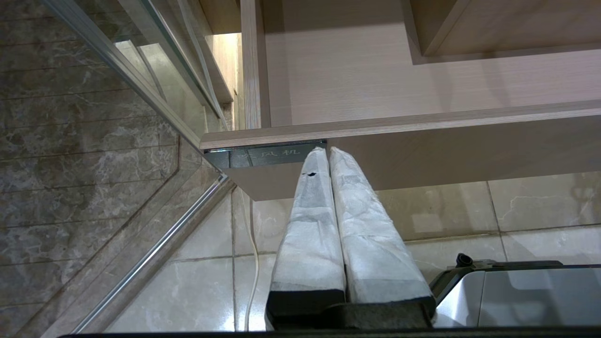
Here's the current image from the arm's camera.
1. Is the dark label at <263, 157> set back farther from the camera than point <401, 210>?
no
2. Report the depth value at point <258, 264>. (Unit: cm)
62.4 cm
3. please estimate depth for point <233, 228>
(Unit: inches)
25.3 in
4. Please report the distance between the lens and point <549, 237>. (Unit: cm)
65.1 cm
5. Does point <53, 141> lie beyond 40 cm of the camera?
yes
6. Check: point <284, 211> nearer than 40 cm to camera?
no
